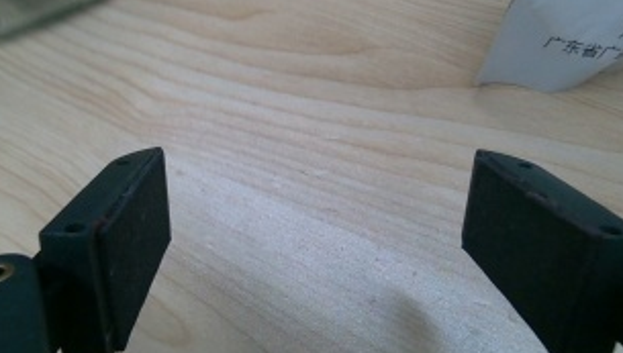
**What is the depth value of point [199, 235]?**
0.130 m

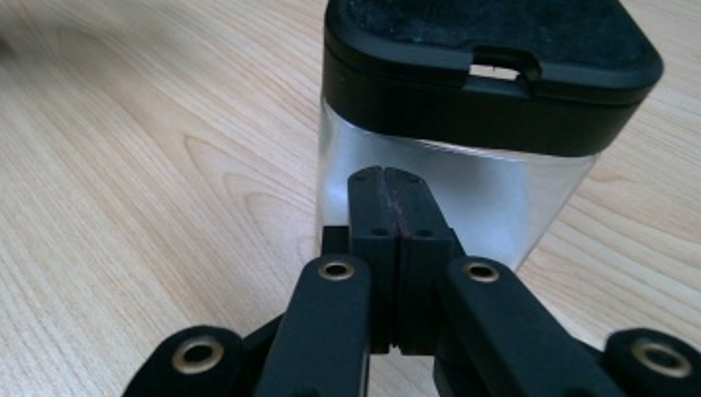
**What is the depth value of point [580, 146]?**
0.093 m

